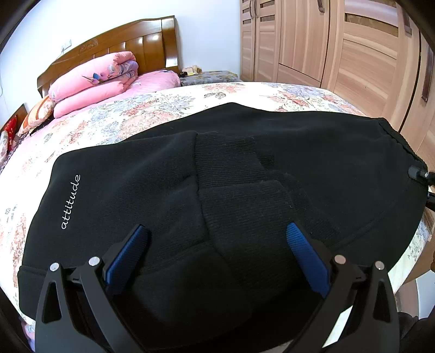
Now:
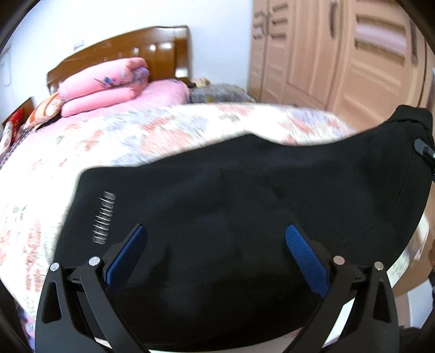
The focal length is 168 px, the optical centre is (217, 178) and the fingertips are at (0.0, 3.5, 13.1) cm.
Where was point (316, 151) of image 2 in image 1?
[310, 119]
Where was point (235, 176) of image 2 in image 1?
[210, 144]
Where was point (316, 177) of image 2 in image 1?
[312, 145]
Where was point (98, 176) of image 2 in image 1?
[70, 160]
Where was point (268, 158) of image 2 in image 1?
[254, 127]
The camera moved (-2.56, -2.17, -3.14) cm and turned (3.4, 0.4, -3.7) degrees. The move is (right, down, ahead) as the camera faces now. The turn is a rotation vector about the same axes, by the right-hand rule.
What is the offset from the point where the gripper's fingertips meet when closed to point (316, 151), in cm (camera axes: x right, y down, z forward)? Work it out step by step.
Same point in image 1: (310, 119)
Lens distortion: too large to triangulate
Depth by eye: about 26.0 cm
Right of the camera: about 17.7 cm
Down from the camera: about -4.9 cm
From the fingertips = (right, down, depth) - fingertips = (17.7, -4.9, 26.0) - (0.0, 3.5, 13.1) = (17.7, -8.4, 12.9) cm
Between the fingers? no
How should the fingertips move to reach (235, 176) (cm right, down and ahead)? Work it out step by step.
Same point in image 1: (210, 144)
Lens distortion: small
With the camera's turn undone = (210, 144) rotated by (-3.4, -0.4, 3.7) degrees = (211, 154)
Shift in x = 211 - 235 = -24 px
Pixels from centre = 211 - 217 = -6 px
Depth = (focal length * move right - pixels from centre * move ahead) / shift = (168 * (-2.56) - (-6) * (-3.14)) / (-24) = (-430.08 - 18.84) / (-24) = -448.92 / (-24) = 18.7 cm
Right of the camera = (x - centre x) * depth / focal length = (235 - 217) * 18.7 / 168 = 2.0 cm
Down from the camera = (y - centre y) * depth / focal length = (176 - 178) * 18.7 / 168 = -0.2 cm
From the fingertips = (right, down, depth) - fingertips = (2.0, -0.2, 18.7) - (0.0, 3.5, 13.1) = (2.0, -3.7, 5.6) cm
Between the fingers? no
